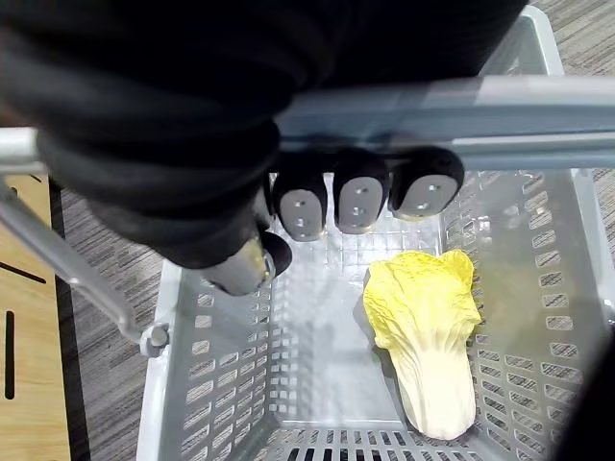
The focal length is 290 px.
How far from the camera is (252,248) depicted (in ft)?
0.264

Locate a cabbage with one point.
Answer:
[427, 327]

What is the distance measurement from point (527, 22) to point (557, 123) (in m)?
0.172

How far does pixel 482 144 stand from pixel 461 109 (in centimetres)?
1.8

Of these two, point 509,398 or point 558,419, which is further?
point 509,398

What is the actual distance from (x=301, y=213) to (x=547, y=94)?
6.6 cm

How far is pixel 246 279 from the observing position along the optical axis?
0.090m

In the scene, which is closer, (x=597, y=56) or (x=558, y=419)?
(x=558, y=419)

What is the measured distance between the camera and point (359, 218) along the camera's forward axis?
96mm

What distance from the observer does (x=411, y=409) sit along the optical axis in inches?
9.99

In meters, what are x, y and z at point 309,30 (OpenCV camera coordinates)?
(0.001, -0.032, 0.044)

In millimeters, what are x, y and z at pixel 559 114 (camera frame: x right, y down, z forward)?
(62, -30, 68)

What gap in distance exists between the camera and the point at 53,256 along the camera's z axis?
0.089m

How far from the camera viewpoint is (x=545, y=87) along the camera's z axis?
6.4 centimetres

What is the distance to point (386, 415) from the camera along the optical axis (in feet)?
0.918

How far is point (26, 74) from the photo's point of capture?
37mm

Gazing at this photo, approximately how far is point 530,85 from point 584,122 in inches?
0.78

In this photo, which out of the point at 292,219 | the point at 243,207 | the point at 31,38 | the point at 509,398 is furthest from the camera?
the point at 509,398
